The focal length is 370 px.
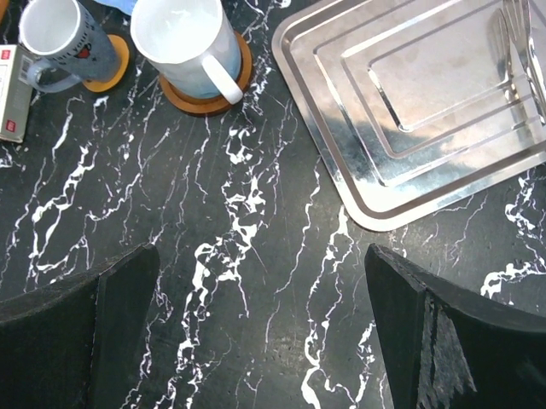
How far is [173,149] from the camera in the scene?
42.6cm

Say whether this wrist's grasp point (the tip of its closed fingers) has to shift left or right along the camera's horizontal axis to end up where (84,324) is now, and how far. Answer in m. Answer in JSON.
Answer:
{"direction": "left", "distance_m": 0.043}

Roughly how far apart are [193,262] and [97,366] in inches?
11.93

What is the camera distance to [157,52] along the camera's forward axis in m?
0.34

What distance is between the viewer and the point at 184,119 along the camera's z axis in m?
0.43

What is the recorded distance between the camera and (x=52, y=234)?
43.9cm

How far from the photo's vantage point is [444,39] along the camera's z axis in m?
0.39

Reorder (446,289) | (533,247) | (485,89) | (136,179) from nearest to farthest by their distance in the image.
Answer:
1. (446,289)
2. (533,247)
3. (485,89)
4. (136,179)

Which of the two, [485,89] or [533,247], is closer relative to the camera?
[533,247]

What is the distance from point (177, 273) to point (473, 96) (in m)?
0.36

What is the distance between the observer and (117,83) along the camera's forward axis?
1.484 feet

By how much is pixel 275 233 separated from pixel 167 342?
0.16m

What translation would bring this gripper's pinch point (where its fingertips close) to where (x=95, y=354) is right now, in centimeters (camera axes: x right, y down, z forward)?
(-4.2, 2.2, -4.9)

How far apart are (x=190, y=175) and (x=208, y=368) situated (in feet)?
0.68

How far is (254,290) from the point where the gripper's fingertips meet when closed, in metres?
0.25

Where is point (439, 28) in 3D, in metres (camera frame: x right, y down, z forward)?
(0.176, -0.186, 0.388)

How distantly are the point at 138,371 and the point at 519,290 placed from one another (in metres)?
0.39

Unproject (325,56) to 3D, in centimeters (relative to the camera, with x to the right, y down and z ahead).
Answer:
(5.8, -16.3, 40.6)

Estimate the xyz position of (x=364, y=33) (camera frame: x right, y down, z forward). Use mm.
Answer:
(100, -187, 402)

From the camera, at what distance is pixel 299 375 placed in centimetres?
36.4

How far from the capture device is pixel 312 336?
36.7 centimetres

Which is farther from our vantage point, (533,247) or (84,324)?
(533,247)

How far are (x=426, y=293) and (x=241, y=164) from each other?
1.086 feet

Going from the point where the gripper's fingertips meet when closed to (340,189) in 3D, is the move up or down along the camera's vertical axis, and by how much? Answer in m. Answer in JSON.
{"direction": "up", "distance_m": 0.034}

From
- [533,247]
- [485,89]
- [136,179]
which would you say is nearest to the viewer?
[533,247]

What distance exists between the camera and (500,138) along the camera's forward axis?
1.181ft

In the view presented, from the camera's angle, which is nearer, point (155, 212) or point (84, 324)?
point (84, 324)
